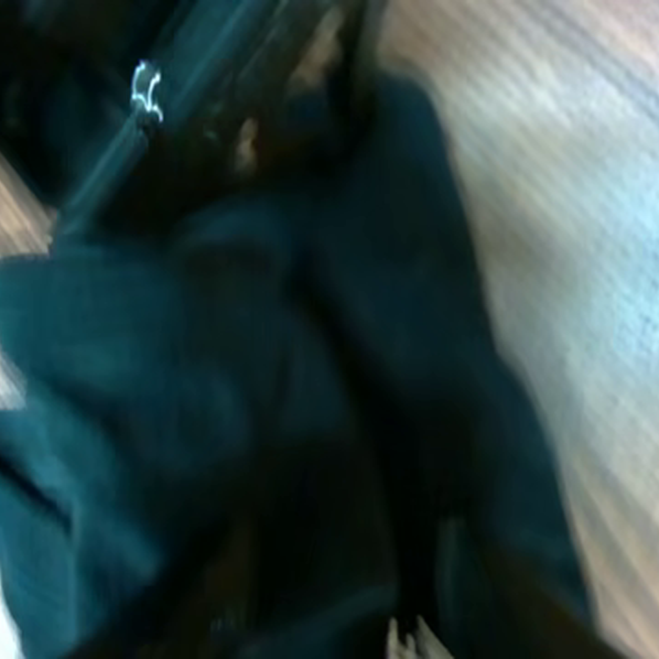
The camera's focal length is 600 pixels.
In gripper-forward terms, how far away is the dark fabric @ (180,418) from the tips? A rough figure will do. Write numbers in words. -> one centimetre
Where is the dark fabric left-right relative to the gripper fingers, and how far? A rough figure will do. Write numbers in words. -> left by three centimetres
